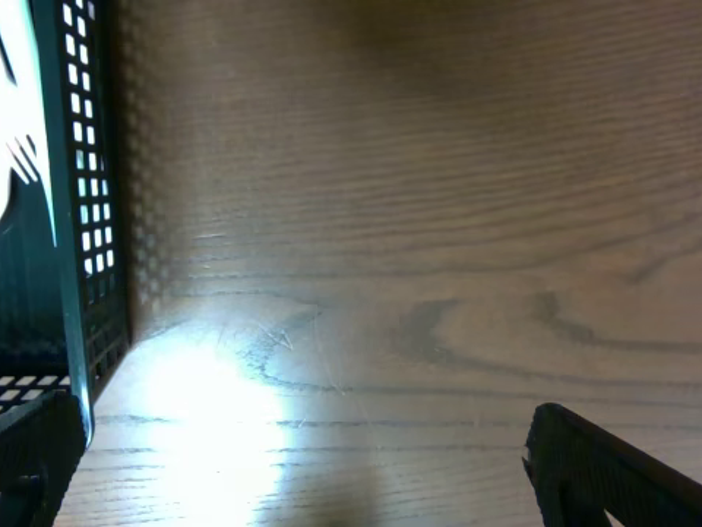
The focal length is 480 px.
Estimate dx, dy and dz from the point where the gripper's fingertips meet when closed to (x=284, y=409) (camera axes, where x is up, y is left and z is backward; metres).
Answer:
(-0.053, 0.030, -0.187)

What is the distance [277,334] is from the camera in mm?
275

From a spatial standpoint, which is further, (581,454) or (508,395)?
(508,395)

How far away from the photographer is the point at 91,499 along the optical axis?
0.280 meters

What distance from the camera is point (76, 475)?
27.7 centimetres

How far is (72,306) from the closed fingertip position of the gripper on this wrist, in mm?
135

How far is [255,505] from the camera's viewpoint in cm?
28.9

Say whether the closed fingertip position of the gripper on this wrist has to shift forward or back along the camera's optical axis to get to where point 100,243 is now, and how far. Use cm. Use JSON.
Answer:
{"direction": "forward", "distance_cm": 12.8}

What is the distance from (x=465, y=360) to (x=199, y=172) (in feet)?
0.618

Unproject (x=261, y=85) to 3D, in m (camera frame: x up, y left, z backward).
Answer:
(0.097, 0.049, -0.255)

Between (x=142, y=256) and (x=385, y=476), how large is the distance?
0.196 meters

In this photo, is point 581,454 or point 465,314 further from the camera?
point 465,314

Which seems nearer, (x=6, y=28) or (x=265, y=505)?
(x=6, y=28)

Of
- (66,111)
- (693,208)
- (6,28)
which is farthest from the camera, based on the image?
(693,208)

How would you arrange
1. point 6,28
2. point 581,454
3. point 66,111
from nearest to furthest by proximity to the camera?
point 581,454
point 66,111
point 6,28

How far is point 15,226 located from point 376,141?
20.8 cm

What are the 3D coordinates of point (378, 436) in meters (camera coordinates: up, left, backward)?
(-0.104, -0.016, -0.289)

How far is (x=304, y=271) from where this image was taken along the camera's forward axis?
0.889 ft

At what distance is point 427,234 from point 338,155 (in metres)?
0.067

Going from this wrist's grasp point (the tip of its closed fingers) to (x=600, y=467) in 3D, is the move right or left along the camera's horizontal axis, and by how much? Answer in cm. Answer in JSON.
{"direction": "right", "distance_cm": 4.9}

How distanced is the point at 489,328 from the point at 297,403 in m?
0.121

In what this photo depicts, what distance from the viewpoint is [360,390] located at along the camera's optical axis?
0.932 ft

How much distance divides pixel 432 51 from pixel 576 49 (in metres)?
0.078

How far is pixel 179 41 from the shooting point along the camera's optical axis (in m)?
0.248

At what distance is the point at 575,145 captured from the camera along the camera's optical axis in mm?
275

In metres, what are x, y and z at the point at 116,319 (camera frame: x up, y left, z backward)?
(-0.030, 0.126, -0.242)

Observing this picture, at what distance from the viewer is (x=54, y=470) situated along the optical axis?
83 mm
